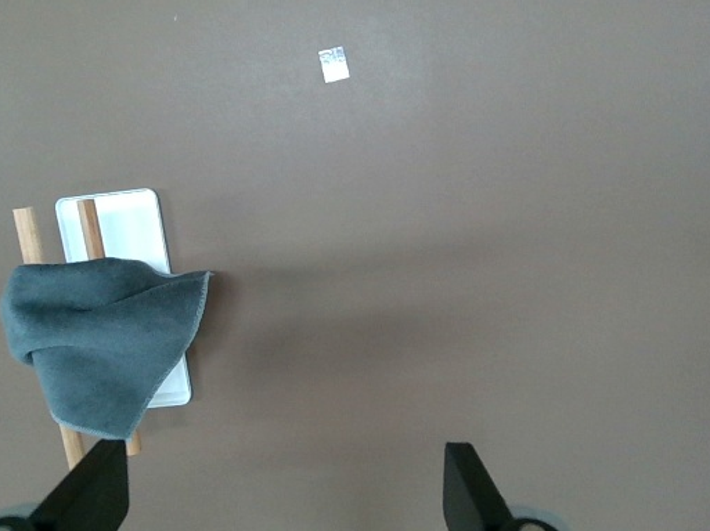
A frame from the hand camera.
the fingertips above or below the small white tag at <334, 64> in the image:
below
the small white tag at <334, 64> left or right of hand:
right
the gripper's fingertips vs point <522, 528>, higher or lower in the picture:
higher
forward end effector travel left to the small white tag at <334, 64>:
0.38 metres
